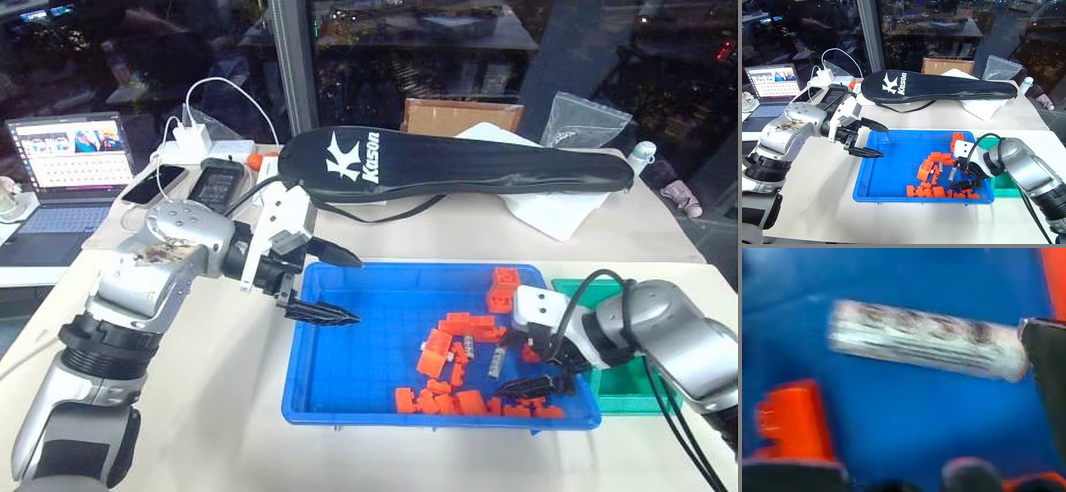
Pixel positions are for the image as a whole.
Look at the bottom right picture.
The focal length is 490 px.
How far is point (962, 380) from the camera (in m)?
0.126
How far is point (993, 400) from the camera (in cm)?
12.5
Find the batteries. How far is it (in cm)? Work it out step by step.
Pixel: (929, 339)
Edges: (924, 365), (932, 314)
Apparent span = √((932 - 924)² + (365 - 314)²) = 52 px
Physical span ≈ 1.3 cm
Distance = focal length · physical span / apparent span = 490 · 1.3 / 52 = 12.2 cm
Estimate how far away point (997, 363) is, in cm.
11.8
